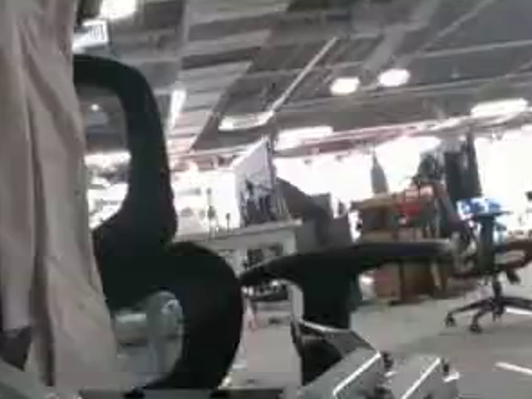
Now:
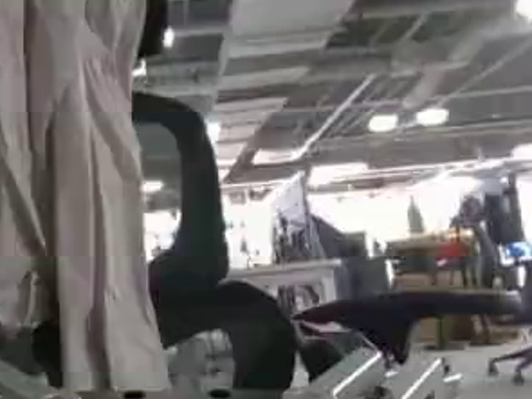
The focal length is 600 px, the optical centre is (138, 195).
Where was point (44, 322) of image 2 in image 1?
out of view
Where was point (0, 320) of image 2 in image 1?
out of view
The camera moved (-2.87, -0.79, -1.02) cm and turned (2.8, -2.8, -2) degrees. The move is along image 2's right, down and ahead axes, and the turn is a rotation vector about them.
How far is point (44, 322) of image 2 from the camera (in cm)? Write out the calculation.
Match in image 1: out of view, so can't triangulate
Depth ≈ 53.8 cm
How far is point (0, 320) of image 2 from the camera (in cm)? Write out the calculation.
Match in image 1: out of view, so can't triangulate
Depth ≈ 51.7 cm
